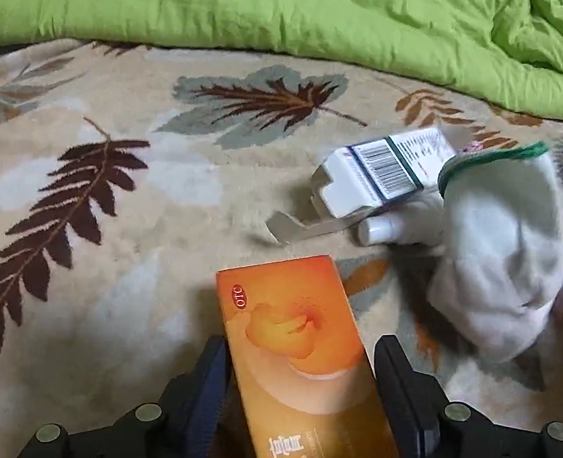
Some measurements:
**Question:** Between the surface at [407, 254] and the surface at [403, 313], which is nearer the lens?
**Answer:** surface at [403, 313]

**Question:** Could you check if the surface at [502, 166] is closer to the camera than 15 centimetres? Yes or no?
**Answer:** Yes.

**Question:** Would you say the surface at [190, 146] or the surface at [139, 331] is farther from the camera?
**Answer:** surface at [190, 146]

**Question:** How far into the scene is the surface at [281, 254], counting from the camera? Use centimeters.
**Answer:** 17.3

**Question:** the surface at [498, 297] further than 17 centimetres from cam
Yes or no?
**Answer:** No.

